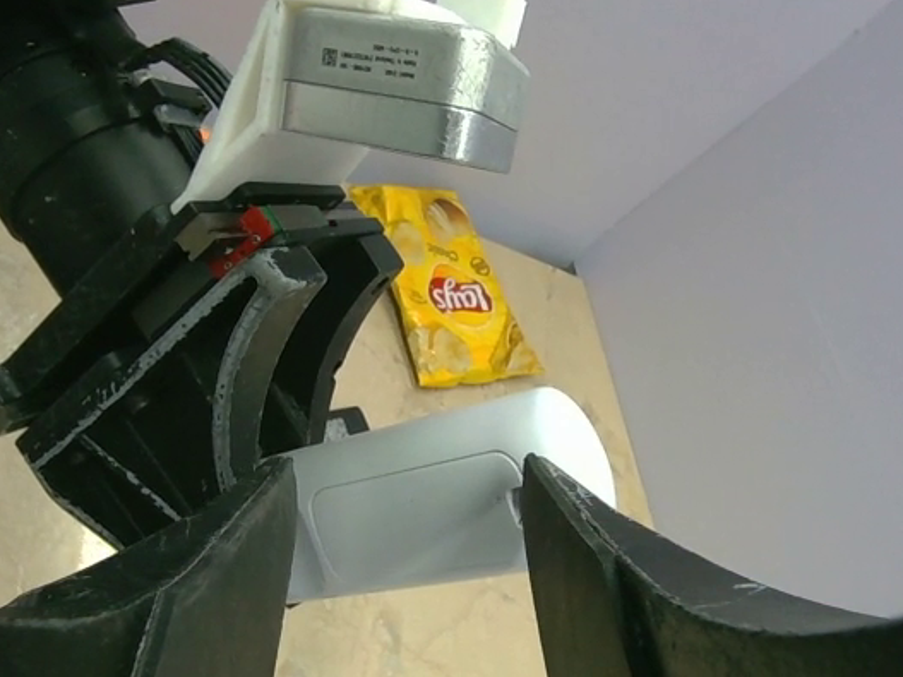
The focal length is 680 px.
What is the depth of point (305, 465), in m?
0.18
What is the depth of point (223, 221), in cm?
15.0
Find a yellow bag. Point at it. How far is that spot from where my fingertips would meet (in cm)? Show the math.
Where the fingertips would meet: pixel (408, 470), depth ≈ 14.9 cm
Yellow bag: pixel (463, 335), depth ≈ 66.6 cm
Forward = object depth - fingertip depth = 66.6 - 14.9 = 51.7 cm
Right of the fingertips ≈ 5.0 cm
Down from the fingertips ≈ -7.1 cm
Distance = sqrt(forward^2 + right^2 + down^2) = sqrt(51.7^2 + 5.0^2 + (-7.1)^2) = 52.4 cm
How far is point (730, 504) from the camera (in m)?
0.68
